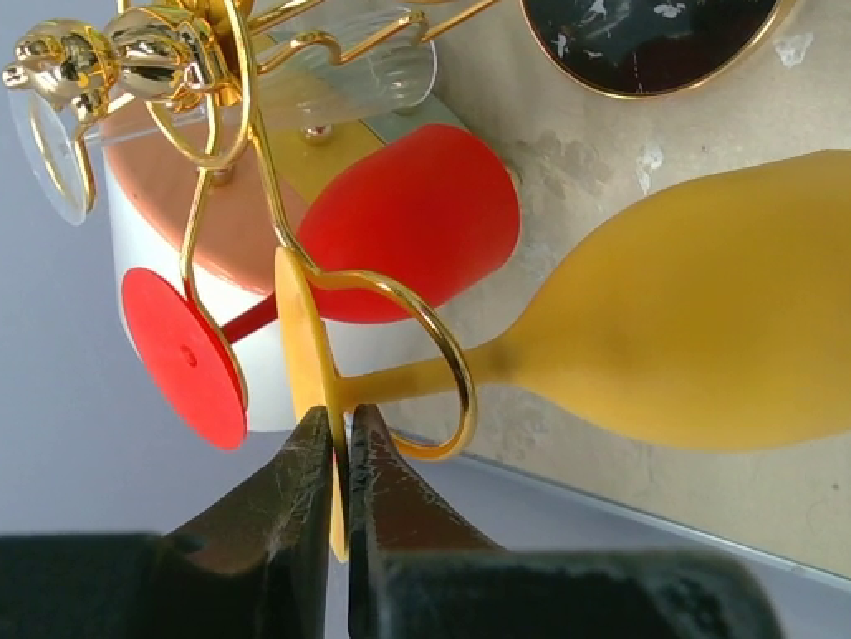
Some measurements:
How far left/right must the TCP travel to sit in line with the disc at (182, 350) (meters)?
0.06 metres left
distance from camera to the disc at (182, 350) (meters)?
About 0.24 metres
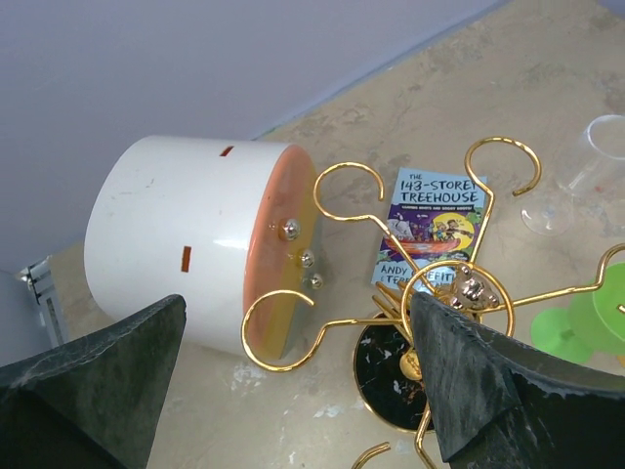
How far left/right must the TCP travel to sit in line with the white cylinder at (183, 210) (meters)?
0.11 metres left
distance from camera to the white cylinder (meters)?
About 0.33 metres
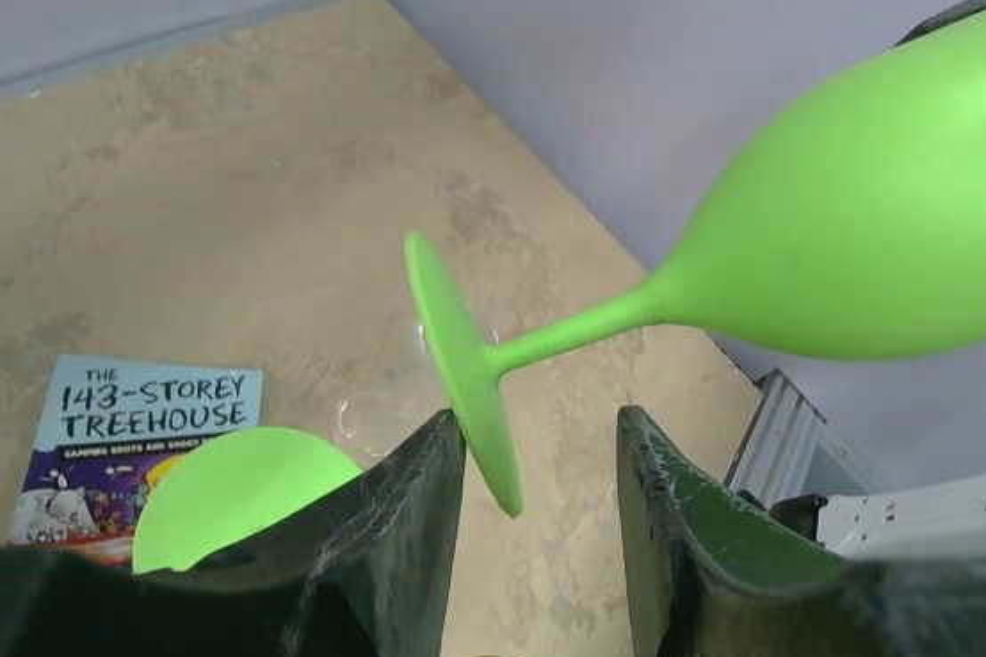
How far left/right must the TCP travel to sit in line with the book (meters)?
0.30 metres left
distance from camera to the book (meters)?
About 0.47 metres
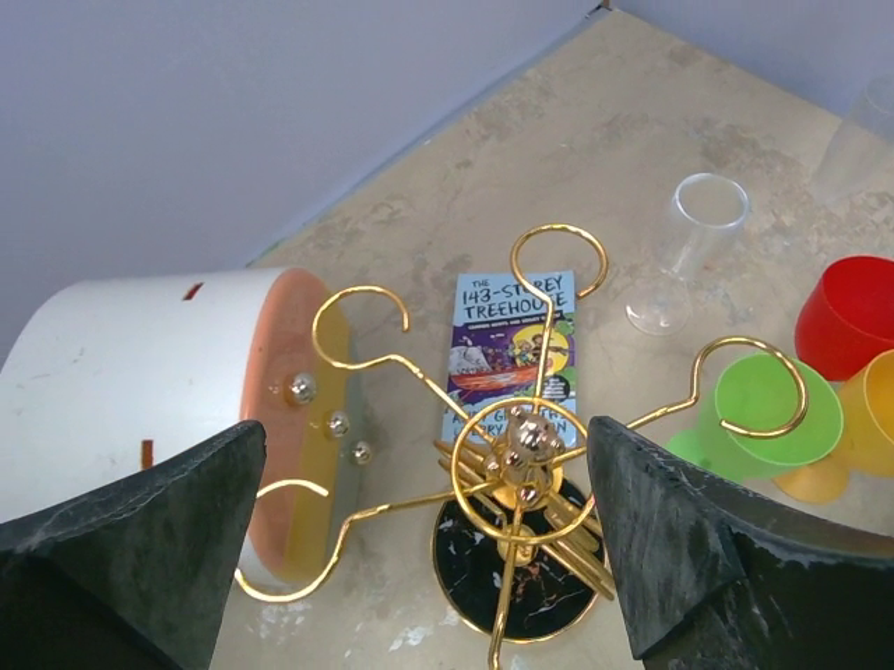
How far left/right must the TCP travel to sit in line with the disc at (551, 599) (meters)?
0.09 metres right
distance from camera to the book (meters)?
About 0.59 metres
